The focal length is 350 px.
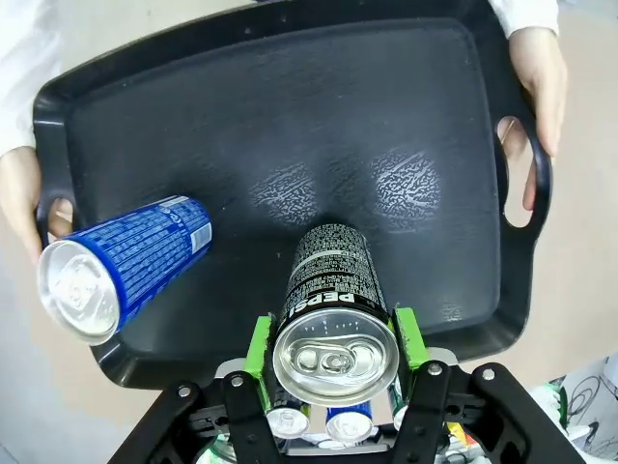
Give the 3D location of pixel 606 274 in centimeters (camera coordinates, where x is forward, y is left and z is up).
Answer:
(42.0, -48.9, -6.2)

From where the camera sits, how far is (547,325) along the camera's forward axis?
17.61 inches

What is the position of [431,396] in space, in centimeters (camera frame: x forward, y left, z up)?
(9.1, -3.6, -4.7)

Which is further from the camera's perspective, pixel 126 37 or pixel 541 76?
pixel 126 37

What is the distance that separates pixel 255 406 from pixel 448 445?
2.488 ft

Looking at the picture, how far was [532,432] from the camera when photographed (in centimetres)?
6.8

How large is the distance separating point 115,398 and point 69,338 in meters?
0.141

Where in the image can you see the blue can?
(126, 263)

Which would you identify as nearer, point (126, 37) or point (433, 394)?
point (433, 394)

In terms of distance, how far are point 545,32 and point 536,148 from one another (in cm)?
8.7

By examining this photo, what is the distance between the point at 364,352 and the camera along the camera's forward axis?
126mm

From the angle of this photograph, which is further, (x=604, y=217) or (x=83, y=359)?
(x=83, y=359)

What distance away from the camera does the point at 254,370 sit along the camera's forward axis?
4.47 inches

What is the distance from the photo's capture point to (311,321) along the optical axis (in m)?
0.128

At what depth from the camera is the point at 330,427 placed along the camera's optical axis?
33.7 centimetres

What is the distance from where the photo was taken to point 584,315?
17.34 inches

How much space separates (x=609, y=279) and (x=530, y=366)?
201 millimetres

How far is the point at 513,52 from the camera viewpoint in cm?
18.8
